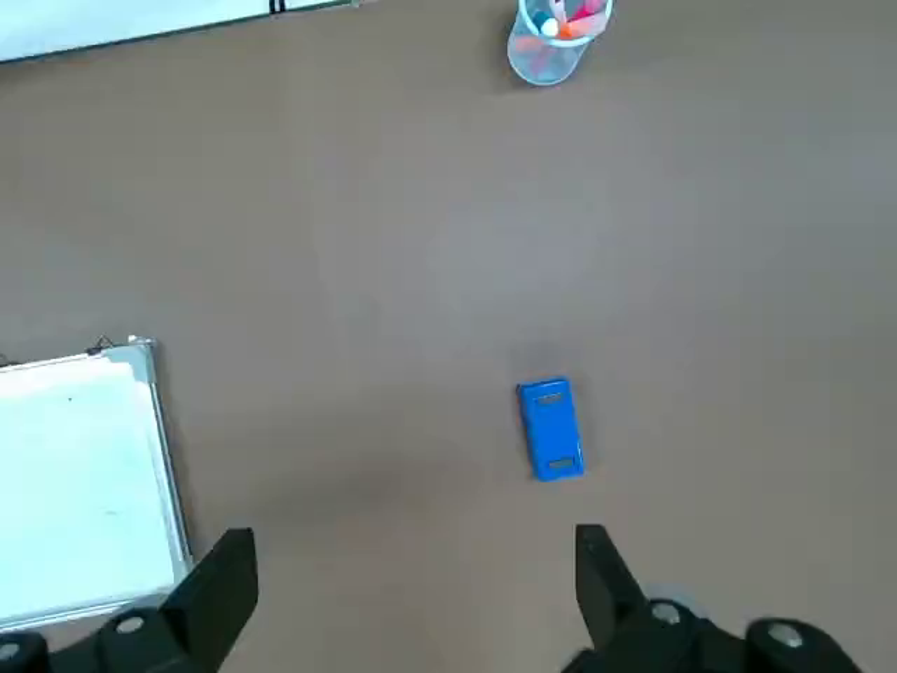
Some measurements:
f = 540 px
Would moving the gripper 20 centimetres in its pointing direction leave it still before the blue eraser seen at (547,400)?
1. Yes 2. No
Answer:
1
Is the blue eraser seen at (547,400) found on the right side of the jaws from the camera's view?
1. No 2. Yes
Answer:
2
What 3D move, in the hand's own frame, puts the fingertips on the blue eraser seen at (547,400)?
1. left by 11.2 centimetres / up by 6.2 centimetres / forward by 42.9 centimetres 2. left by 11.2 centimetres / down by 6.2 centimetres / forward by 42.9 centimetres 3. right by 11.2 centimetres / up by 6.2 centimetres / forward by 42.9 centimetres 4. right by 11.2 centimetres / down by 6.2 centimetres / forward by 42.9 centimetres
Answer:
4
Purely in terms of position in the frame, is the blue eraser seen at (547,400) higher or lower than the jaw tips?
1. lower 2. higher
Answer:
2
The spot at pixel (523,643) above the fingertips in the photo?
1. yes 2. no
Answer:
2
